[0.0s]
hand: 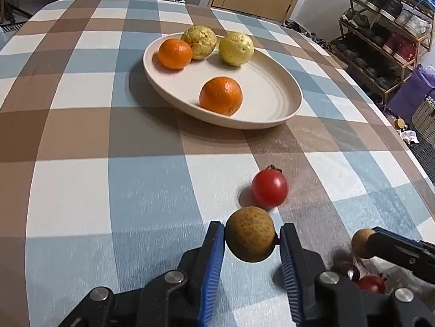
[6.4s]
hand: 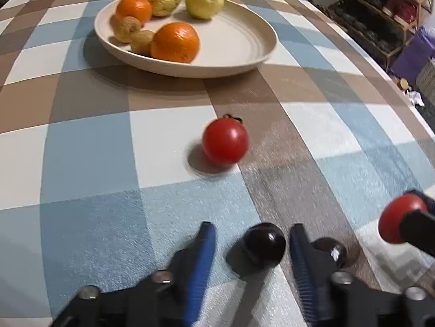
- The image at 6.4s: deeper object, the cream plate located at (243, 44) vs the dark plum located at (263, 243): cream plate
